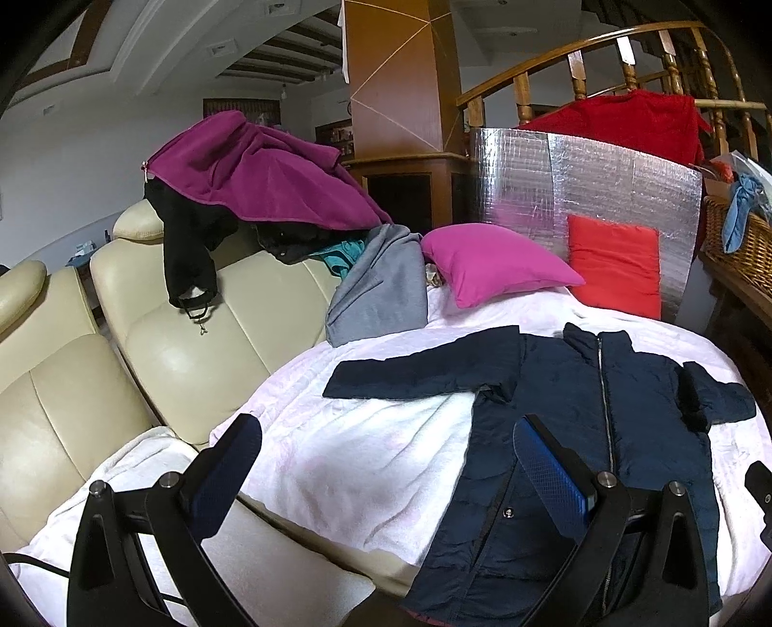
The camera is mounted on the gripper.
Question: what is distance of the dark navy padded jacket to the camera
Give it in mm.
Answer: 233

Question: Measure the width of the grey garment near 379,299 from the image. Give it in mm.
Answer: 243

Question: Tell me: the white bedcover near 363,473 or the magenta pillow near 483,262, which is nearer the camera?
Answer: white bedcover

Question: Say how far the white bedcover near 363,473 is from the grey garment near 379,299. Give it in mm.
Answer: 467

